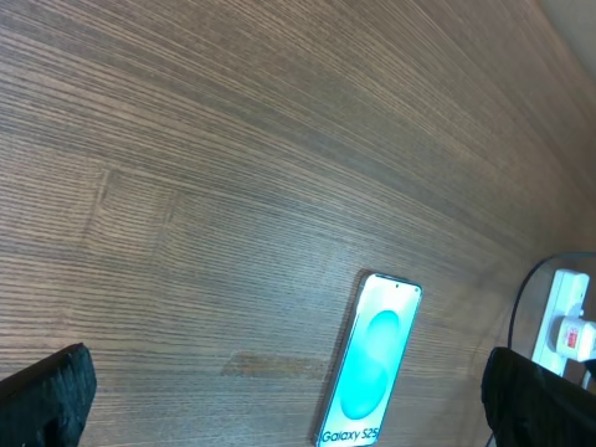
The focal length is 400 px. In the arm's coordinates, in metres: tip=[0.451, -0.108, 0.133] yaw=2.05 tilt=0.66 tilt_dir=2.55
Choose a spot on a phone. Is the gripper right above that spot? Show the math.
Phone: pixel (389, 296)
Going straight down, the gripper lands at: (137, 250)
Gap right in the picture ~ 0.189 m
Gap up in the picture ~ -0.057 m
Picture right, in the arm's axes = (cos(yaw), sin(yaw)) = (cos(2.05), sin(2.05)) = (-0.461, 0.887)
Picture up, in the arm's axes = (-sin(yaw), cos(yaw)) = (-0.887, -0.461)
Move = gap right * picture right + gap up * picture up = 0.189 * (-0.461, 0.887) + (-0.057) * (-0.887, -0.461) = (-0.037, 0.194) m
Goal = tip + move = (0.451, -0.108) + (-0.037, 0.194) = (0.414, 0.086) m
Length of the move = sqrt((-0.037)**2 + 0.194**2) = 0.197 m
Lined up (within 0.02 m)? 0.197 >= 0.02, so no
